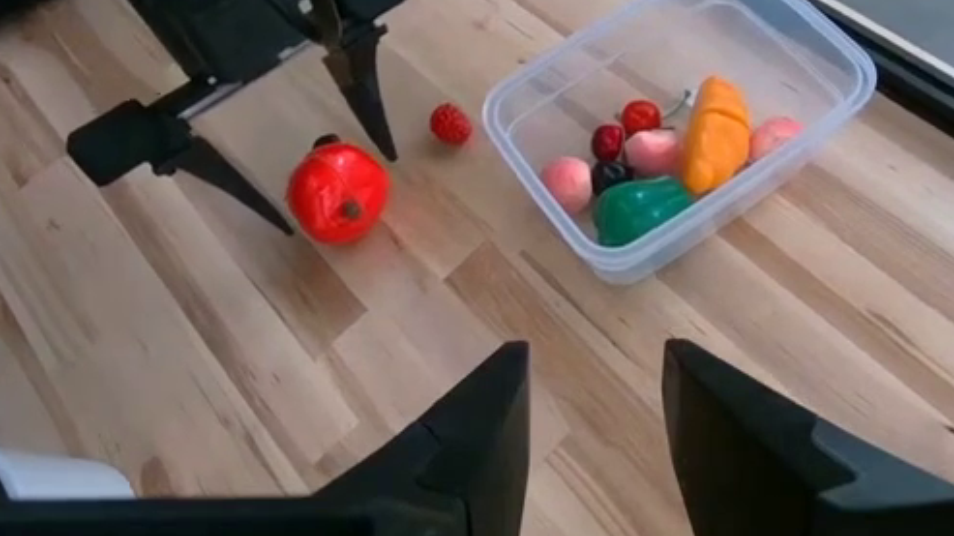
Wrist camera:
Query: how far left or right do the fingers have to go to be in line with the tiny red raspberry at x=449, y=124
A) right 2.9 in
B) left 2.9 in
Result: B
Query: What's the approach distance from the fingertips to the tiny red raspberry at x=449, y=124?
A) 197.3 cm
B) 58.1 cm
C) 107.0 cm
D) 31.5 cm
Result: D
